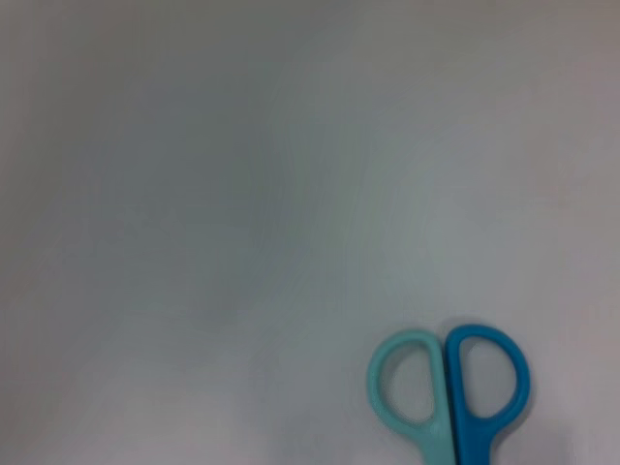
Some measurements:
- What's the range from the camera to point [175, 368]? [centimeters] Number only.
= 21.1
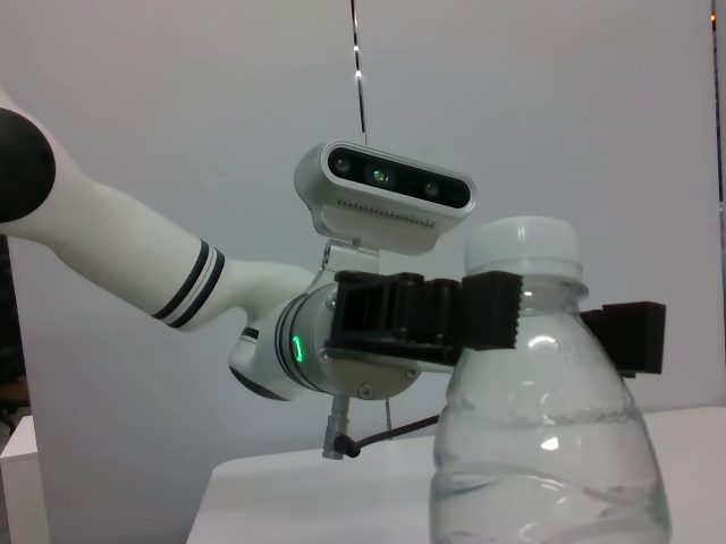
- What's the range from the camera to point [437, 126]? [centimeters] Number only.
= 76.8
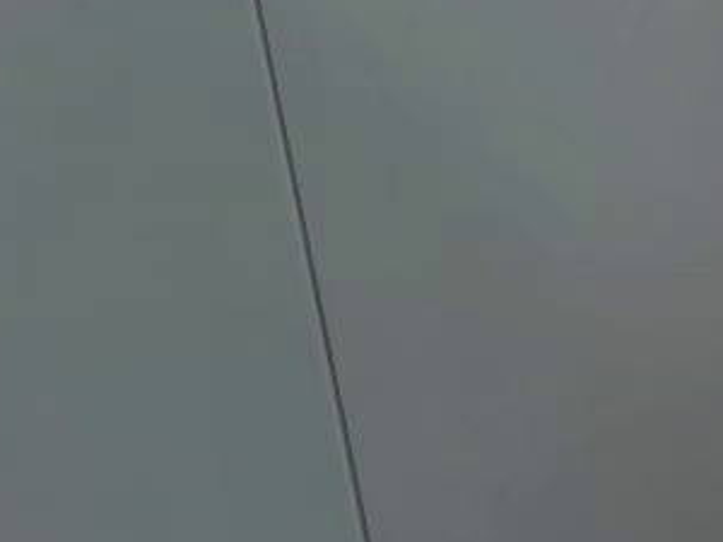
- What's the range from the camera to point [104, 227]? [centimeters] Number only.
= 73.2
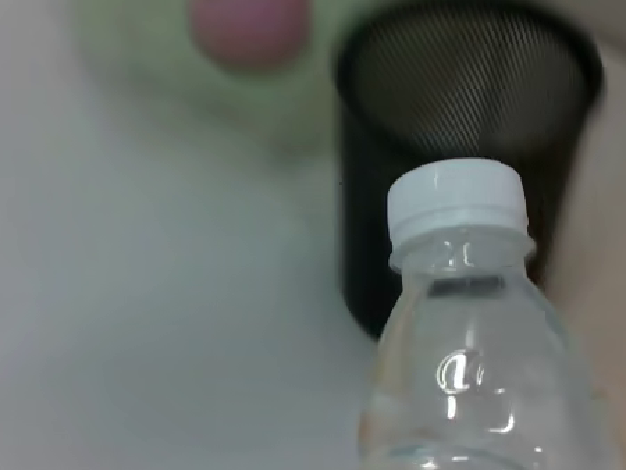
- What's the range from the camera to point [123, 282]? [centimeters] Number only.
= 35.6
